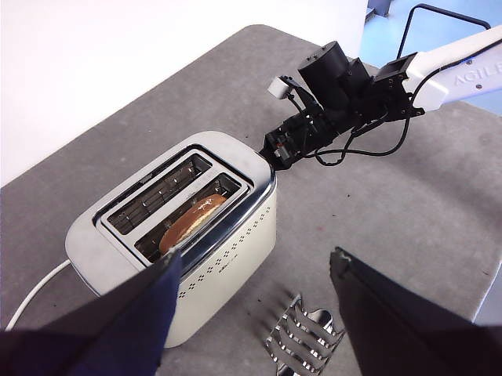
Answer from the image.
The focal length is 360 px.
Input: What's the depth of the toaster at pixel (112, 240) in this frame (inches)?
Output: 15.8 in
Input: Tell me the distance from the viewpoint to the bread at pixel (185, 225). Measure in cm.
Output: 40.9 cm
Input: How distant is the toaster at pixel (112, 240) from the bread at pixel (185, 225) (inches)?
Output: 3.2 in
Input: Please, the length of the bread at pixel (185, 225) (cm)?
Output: 9.6 cm
